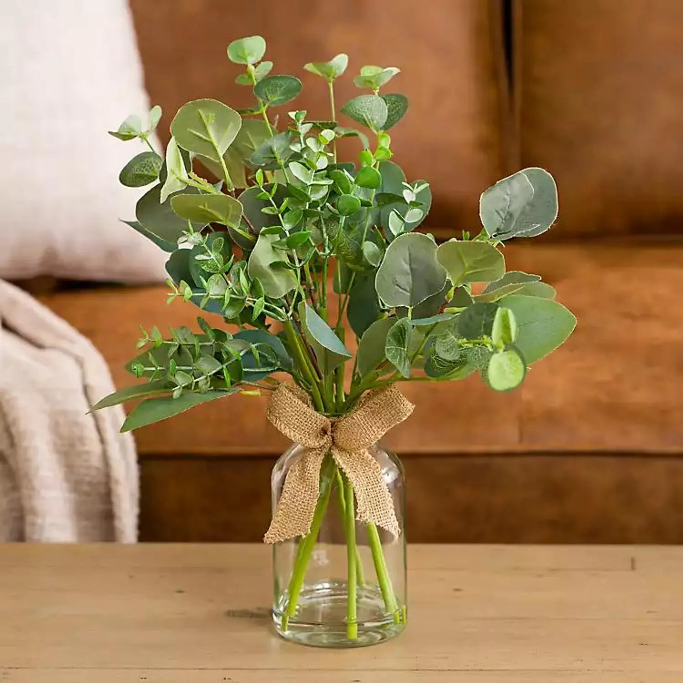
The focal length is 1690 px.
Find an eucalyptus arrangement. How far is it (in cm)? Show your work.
Location: (313, 298)
Edge pixels: (260, 40), (383, 638)
Size in pixels = √((383 - 260)² + (638 - 40)²) = 611 px
Actual size ≈ 40.3 cm
Depth = focal length × actual size / size in pixels = 1690 × 40.3 / 611 = 111.5 cm
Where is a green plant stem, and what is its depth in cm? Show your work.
Location: (308, 544)
Edge pixels: (282, 630), (331, 456)
Size in pixels = √((331 - 282)² + (630 - 456)²) = 181 px
Actual size ≈ 12.4 cm
Depth = focal length × actual size / size in pixels = 1690 × 12.4 / 181 = 115.8 cm
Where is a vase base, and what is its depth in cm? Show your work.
Location: (333, 618)
Edge pixels: (273, 617), (403, 619)
Size in pixels = √((403 - 273)² + (619 - 617)²) = 130 px
Actual size ≈ 9.0 cm
Depth = focal length × actual size / size in pixels = 1690 × 9.0 / 130 = 117.0 cm
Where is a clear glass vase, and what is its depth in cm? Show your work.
Location: (341, 564)
Edge pixels: (337, 646), (371, 448)
Size in pixels = √((371 - 337)² + (646 - 448)²) = 201 px
Actual size ≈ 13.9 cm
Depth = focal length × actual size / size in pixels = 1690 × 13.9 / 201 = 116.9 cm
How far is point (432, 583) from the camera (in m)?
1.270
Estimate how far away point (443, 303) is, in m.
1.088
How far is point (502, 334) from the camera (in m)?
0.990
